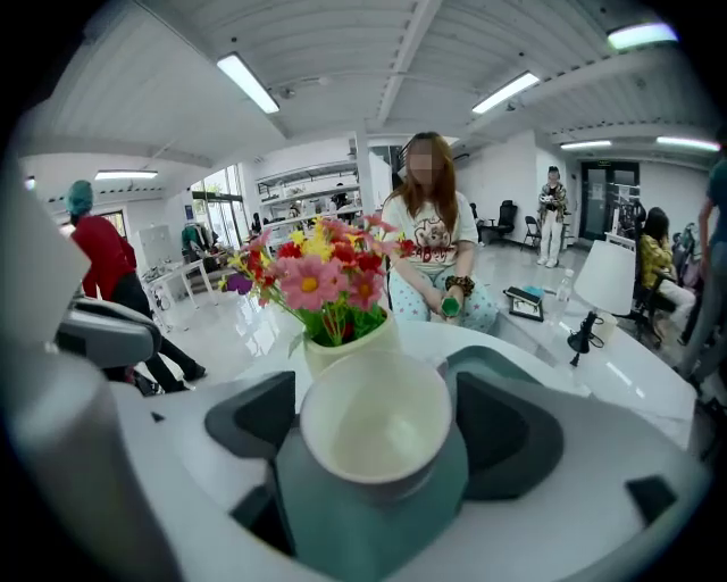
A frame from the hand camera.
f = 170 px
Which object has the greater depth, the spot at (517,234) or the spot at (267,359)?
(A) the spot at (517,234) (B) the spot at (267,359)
(A)
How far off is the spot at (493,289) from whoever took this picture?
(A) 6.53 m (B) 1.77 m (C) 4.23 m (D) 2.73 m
(B)
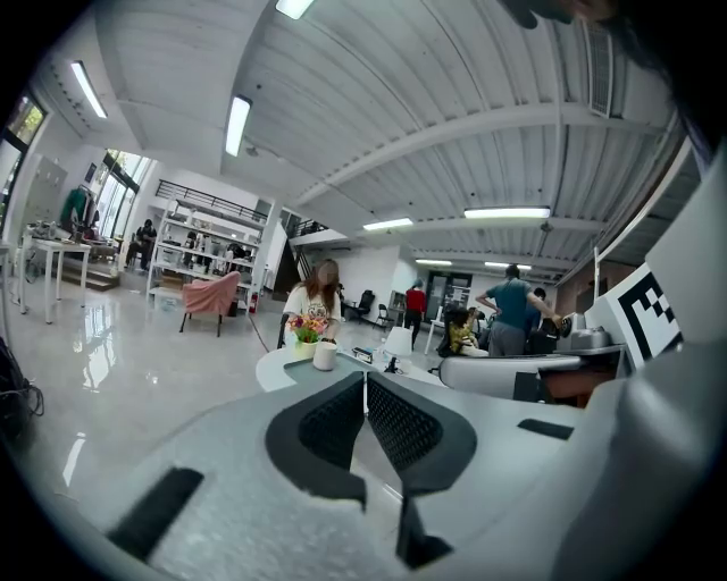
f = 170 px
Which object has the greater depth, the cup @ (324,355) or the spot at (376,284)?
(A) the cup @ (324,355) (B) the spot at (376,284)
(B)
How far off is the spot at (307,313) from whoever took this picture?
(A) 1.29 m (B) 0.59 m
(A)
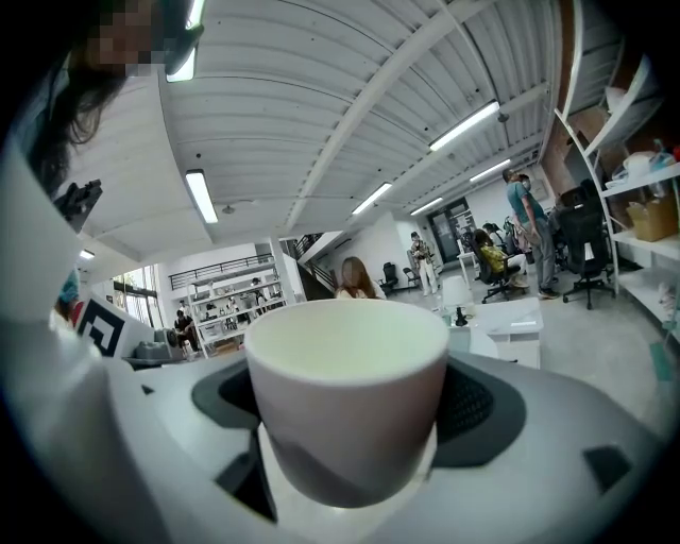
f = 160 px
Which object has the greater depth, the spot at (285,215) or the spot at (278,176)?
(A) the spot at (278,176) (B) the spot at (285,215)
(B)
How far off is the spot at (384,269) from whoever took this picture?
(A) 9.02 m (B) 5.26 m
(B)
